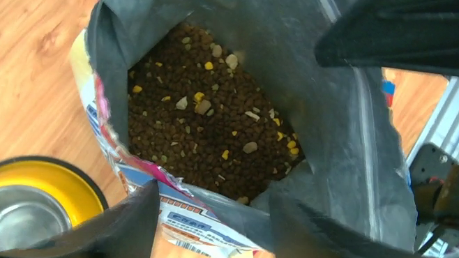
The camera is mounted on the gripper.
Operator: How far in the gripper's pointing direction does the bag at (266, 17) lie beyond the fingertips, in meters? Return JSON.
Robot: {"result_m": 0.149}
Operator: Align with the bag at (266, 17): left or right? Return JSON.
Robot: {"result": "right"}
